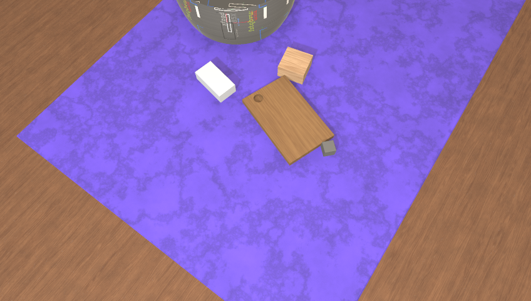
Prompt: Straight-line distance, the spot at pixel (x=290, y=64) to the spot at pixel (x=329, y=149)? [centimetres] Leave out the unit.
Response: 18.3

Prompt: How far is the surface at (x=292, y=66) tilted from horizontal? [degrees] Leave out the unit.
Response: 0

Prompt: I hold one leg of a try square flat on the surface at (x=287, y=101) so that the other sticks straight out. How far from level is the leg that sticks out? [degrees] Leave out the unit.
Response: 90

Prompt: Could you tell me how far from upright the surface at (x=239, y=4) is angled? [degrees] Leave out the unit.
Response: 90

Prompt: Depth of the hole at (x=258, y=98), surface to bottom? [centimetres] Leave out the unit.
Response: 0.7

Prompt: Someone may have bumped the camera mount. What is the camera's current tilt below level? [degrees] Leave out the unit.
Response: 67

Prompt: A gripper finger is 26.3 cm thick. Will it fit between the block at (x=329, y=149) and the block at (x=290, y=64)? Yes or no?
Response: No.

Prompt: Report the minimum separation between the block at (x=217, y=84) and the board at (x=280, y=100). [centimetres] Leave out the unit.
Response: 2.7

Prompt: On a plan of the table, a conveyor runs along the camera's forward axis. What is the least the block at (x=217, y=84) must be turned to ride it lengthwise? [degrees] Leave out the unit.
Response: 42

